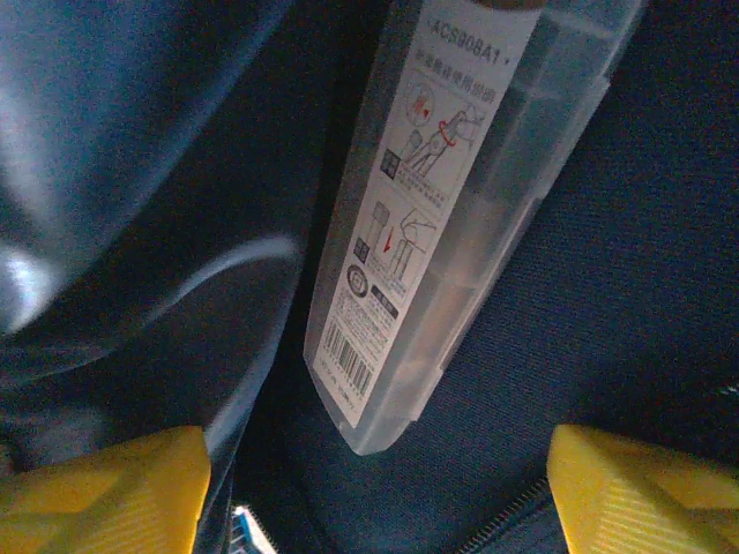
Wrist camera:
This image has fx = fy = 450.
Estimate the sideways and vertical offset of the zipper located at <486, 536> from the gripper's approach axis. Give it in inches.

1.1in right, 1.5in down

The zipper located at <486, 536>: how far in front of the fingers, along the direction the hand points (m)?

about 0.006m

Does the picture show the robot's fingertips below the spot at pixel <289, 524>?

no

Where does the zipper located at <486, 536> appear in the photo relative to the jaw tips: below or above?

below

